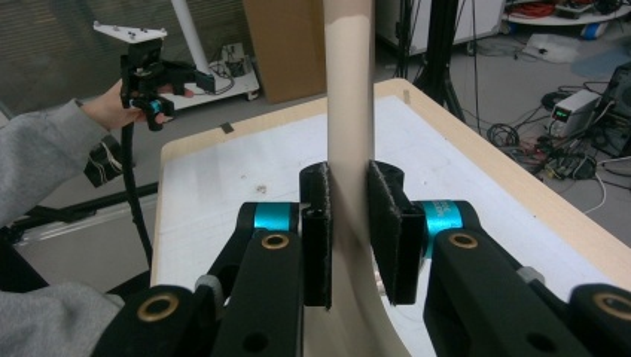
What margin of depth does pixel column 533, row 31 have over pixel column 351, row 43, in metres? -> 2.27
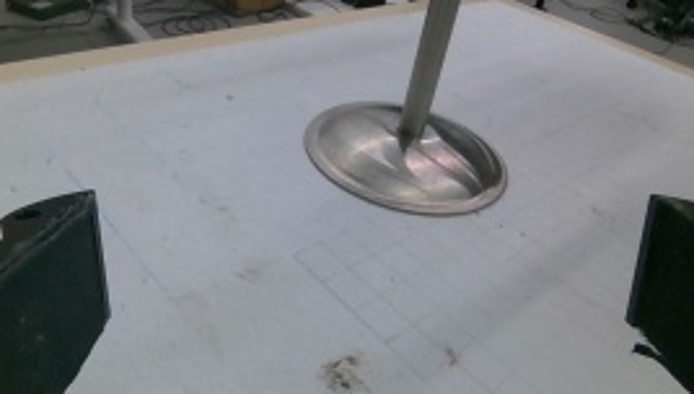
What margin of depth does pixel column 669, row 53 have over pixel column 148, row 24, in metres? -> 0.80
